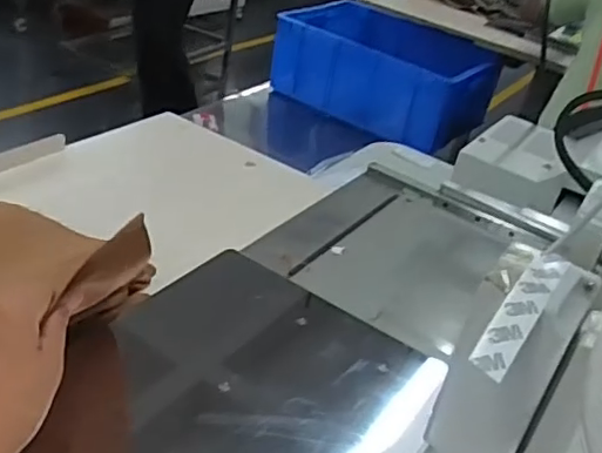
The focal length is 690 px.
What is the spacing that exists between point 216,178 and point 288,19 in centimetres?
100.9

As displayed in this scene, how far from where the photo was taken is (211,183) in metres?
0.915

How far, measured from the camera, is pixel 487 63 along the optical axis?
1.751m

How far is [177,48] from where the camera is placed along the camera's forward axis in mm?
2293

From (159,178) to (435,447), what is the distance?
621 millimetres

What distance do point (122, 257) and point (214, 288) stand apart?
19.9 cm

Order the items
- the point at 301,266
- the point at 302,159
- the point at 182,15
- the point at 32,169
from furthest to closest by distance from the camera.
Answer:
the point at 182,15 → the point at 302,159 → the point at 32,169 → the point at 301,266

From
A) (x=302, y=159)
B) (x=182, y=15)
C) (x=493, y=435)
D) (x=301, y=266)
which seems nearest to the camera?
(x=493, y=435)

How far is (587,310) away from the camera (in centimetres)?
32.5

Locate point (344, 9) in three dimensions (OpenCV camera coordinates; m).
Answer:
(0.125, -0.632, 2.043)

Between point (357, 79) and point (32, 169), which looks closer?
point (32, 169)

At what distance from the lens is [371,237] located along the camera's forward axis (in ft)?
2.717

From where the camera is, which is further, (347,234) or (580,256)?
(347,234)

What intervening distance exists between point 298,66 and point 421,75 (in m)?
0.355

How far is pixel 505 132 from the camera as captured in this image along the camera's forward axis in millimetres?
1021

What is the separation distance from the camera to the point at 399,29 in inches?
78.09

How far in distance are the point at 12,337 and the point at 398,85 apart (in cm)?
135.0

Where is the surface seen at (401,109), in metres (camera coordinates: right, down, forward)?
(0.234, -0.273, 1.643)

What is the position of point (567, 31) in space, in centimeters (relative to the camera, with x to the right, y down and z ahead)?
(66.3, -48.8, 178.7)

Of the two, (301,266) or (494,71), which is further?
(494,71)

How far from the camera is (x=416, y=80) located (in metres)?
1.611

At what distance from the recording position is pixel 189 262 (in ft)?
2.370

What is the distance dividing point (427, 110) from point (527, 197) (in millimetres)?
807
